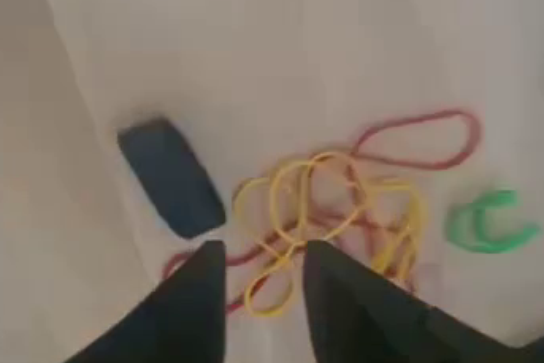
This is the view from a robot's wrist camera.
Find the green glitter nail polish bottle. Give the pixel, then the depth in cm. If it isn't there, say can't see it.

can't see it

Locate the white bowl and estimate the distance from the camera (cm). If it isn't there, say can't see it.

can't see it

